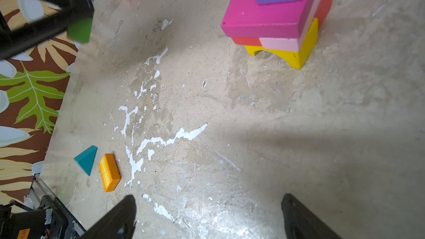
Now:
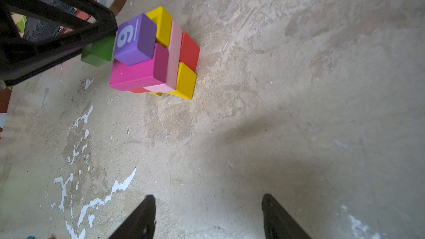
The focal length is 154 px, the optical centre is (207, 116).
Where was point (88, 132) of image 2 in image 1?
[158, 73]
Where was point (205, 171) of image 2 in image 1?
[299, 155]
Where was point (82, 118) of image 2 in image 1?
[154, 58]
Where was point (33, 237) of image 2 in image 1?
[96, 148]
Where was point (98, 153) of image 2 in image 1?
[166, 97]
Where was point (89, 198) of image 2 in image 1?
[151, 134]
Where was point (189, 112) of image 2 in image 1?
[292, 84]
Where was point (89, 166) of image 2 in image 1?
[155, 105]
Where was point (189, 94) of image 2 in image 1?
[301, 62]
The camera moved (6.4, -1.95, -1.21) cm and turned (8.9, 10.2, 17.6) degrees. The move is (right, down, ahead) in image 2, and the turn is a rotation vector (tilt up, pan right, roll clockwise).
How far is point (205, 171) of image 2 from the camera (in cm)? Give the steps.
In image 1: (299, 155)
Lens distortion: small
Without the rotation = (299, 155) rotated by (-8.9, -10.2, -17.6) degrees = (278, 152)
Shift in x = 278 - 205 = 73 px
Pixels from centre = 278 - 207 = 71 px
Depth = (focal length * move right - pixels from centre * move ahead) / shift = (154 * 6.4 - 71 * (-1.21)) / 73 = (985.6 - (-85.91)) / 73 = 1071.51 / 73 = 14.7 cm
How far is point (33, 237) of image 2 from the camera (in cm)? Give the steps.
In image 1: (96, 148)
Lens distortion: small, but non-square pixels can throw off triangulation
Estimated depth: about 28.4 cm
